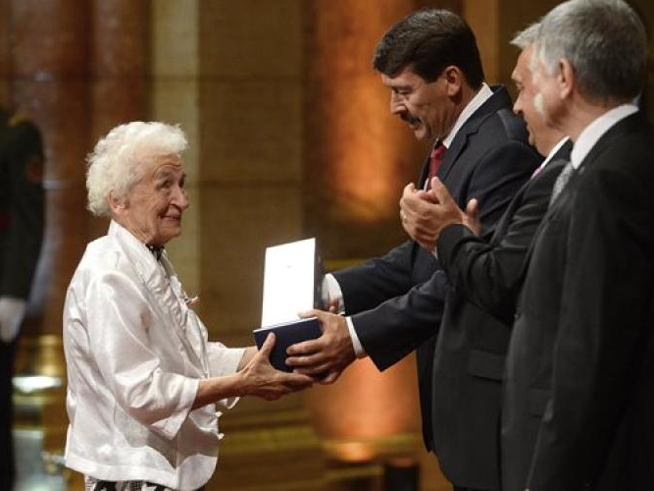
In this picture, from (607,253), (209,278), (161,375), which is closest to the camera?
(607,253)

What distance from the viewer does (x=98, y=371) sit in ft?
22.1

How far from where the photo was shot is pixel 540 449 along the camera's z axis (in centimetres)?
514

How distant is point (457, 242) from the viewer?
6.27m

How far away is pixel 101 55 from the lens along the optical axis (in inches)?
478

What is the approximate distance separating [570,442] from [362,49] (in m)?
7.75

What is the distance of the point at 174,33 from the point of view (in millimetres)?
12015

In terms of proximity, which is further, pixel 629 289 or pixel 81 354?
pixel 81 354

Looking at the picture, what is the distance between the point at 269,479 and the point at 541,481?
6801 mm

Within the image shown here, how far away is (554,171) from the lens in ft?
19.7

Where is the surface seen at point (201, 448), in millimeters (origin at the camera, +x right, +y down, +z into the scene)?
(-318, 514, 7004)

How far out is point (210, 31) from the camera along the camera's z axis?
1195 centimetres

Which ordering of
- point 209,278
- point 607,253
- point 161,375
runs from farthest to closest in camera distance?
point 209,278, point 161,375, point 607,253

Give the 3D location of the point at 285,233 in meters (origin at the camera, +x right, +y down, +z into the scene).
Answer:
(-0.18, -0.05, 12.28)

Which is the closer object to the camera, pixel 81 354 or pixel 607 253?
pixel 607 253

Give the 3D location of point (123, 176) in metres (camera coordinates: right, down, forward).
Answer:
(-0.51, -0.17, 6.93)

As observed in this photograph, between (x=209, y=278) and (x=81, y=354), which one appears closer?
(x=81, y=354)

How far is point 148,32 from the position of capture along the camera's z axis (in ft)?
39.7

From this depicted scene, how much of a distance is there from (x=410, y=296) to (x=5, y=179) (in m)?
4.39

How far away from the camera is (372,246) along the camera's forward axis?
42.4ft

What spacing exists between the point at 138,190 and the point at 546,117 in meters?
1.72

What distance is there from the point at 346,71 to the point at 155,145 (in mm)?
5797

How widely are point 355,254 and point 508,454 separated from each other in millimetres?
7097
